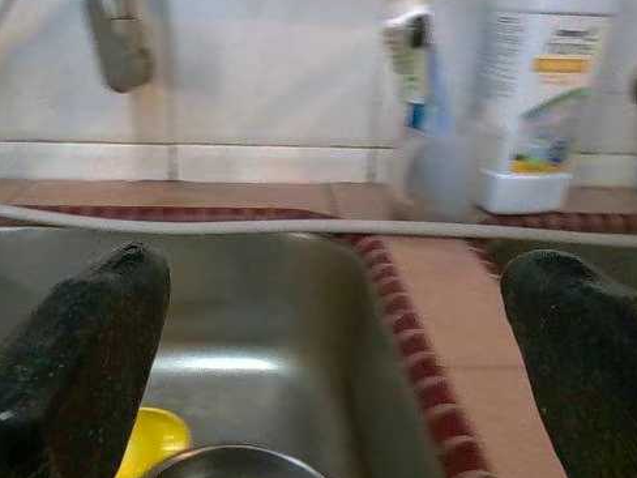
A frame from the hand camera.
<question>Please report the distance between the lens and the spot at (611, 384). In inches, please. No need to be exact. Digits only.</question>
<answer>3</answer>
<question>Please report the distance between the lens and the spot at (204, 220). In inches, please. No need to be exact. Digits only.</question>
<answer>17</answer>
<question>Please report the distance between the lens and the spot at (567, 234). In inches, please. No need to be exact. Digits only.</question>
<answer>17</answer>
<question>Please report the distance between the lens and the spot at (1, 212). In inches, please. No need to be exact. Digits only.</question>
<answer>16</answer>
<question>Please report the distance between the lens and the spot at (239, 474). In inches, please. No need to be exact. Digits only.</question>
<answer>14</answer>
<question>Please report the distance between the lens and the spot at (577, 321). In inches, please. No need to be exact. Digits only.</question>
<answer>3</answer>
